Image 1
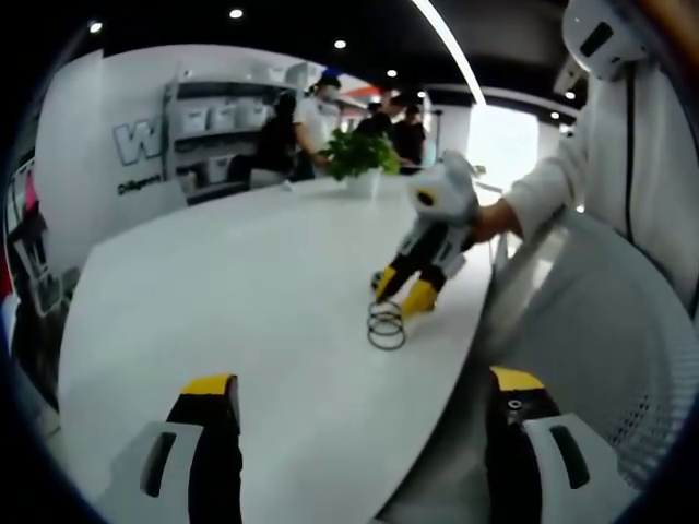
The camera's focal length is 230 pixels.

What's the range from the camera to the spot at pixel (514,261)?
14.0 in
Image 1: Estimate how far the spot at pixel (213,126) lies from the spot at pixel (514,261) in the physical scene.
92.2 in
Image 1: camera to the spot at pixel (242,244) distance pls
19.2 in
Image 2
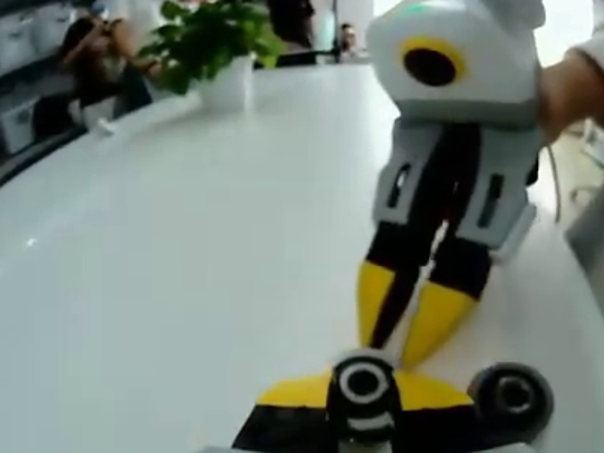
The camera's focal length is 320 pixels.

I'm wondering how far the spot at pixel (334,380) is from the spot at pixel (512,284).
5.5 in
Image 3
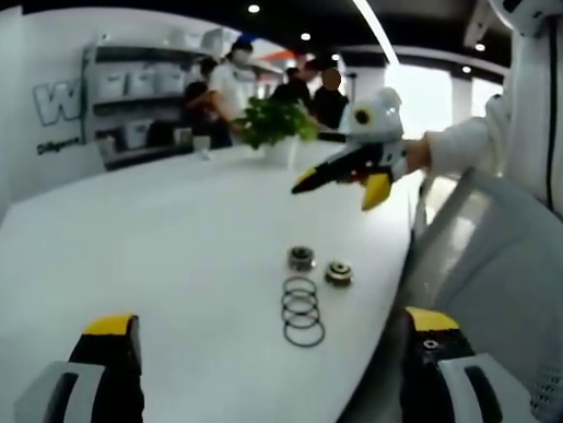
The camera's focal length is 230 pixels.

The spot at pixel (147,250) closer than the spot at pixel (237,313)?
No
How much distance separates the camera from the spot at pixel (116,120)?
74.9 in
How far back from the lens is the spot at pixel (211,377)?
6.5 in
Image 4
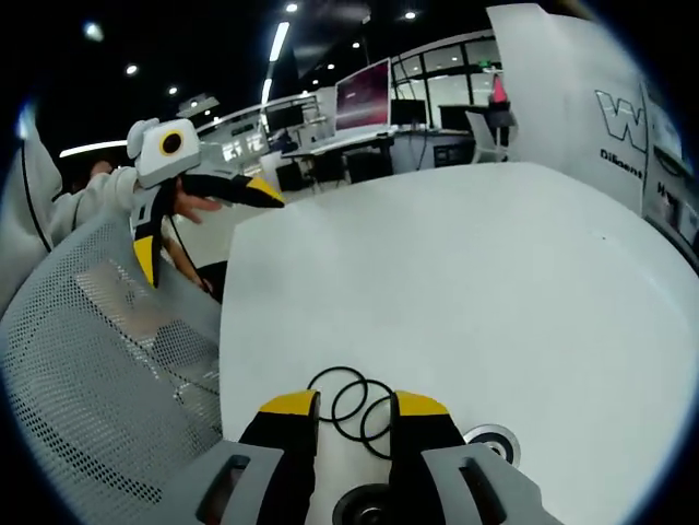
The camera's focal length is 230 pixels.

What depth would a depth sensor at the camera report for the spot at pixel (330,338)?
7.2 in
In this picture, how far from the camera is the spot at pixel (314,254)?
11.5 in
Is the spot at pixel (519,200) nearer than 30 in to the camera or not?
Yes
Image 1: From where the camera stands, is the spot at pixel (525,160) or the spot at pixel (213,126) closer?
The spot at pixel (213,126)
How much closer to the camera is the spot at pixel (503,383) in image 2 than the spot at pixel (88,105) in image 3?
48.0 in
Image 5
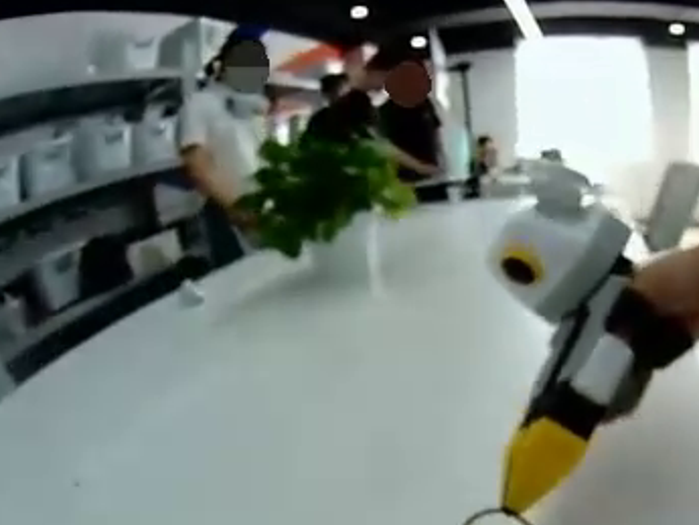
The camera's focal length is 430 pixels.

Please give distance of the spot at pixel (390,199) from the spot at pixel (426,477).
24.4 in
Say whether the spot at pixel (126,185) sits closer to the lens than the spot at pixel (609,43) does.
Yes
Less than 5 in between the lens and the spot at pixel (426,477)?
No
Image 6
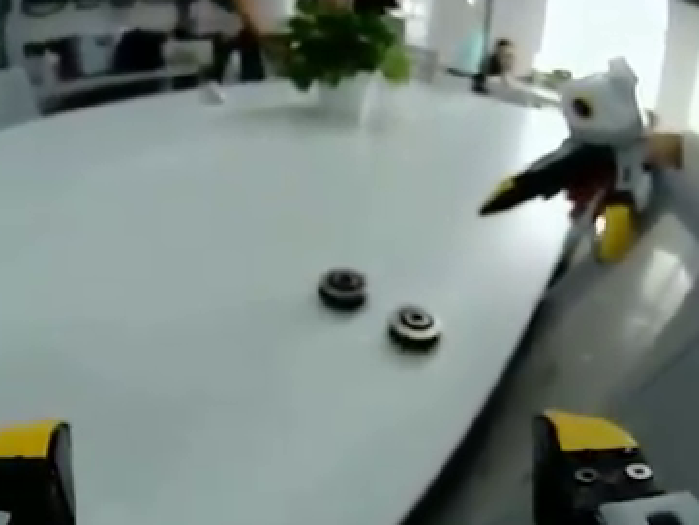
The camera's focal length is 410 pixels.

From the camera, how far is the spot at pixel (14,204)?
17.1 in
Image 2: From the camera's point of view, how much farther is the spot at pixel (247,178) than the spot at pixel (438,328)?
9.3 in
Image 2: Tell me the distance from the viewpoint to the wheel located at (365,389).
4.5 in
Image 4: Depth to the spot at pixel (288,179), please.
131.5 in
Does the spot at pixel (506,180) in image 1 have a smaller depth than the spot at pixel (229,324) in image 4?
No
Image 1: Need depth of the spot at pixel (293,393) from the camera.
7.4 in
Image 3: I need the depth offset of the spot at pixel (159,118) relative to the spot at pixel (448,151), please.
78.9 in
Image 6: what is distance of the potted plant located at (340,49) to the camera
33.5 in
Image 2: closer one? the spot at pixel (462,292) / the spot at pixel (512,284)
The spot at pixel (462,292)
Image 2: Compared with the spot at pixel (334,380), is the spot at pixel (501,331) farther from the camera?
Yes
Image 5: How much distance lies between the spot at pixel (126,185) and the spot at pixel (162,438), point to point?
96.7 in
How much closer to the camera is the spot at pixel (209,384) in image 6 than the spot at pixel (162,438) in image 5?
5.9 in
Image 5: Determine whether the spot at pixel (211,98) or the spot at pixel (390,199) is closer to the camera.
The spot at pixel (390,199)
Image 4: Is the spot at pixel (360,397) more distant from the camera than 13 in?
No
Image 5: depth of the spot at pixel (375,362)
19.0 in
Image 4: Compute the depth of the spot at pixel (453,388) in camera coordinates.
5.1 in
